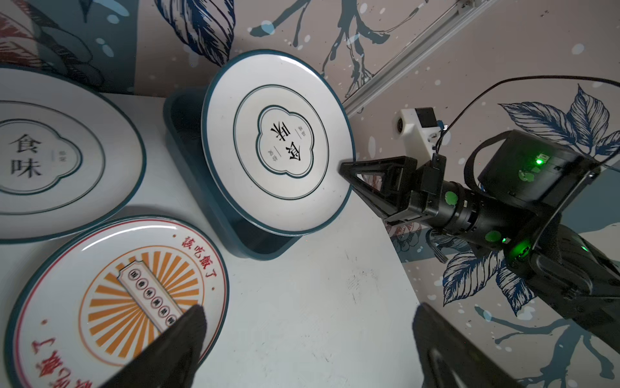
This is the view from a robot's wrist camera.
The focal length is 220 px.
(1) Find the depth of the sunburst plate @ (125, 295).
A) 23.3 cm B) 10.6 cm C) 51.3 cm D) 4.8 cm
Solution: A
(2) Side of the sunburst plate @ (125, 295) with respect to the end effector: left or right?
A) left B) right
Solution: A
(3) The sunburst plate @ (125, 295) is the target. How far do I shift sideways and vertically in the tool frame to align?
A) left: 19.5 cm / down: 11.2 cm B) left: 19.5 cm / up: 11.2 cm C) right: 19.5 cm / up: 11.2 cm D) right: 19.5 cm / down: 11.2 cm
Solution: A
